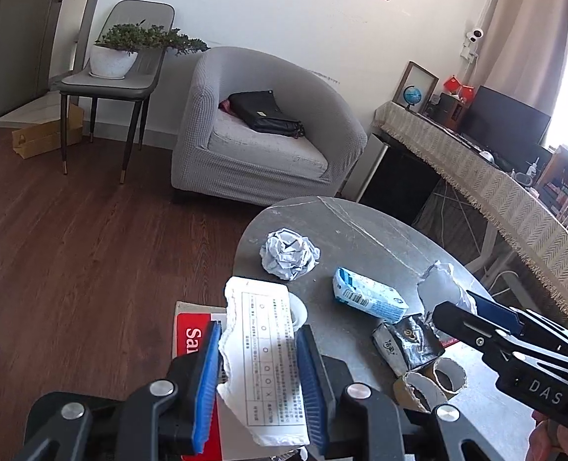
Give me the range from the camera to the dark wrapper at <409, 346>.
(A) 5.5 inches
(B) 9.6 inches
(B) 9.6 inches
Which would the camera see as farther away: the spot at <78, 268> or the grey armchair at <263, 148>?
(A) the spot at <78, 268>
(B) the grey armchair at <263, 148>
(B) the grey armchair at <263, 148>
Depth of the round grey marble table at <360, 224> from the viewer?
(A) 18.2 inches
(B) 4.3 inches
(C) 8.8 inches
(A) 18.2 inches
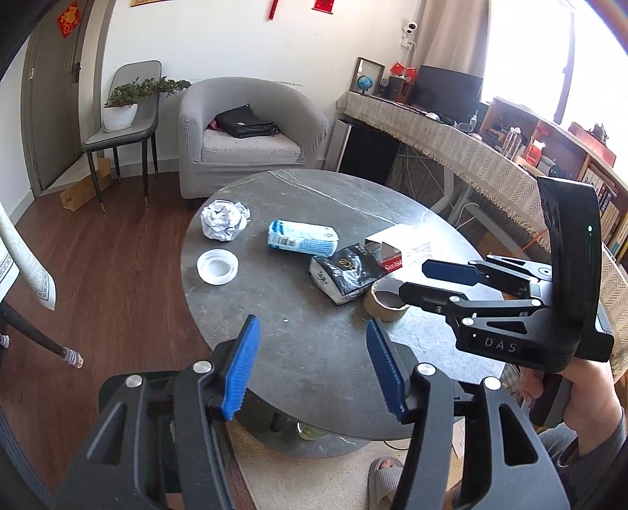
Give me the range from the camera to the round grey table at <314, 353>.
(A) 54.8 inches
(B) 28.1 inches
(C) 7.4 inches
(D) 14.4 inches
(C) 7.4 inches
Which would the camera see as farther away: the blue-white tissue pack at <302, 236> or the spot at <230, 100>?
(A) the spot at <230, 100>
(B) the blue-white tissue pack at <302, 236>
(A) the spot at <230, 100>
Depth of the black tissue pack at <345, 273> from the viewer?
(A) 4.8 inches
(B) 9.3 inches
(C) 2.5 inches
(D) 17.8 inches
(B) 9.3 inches
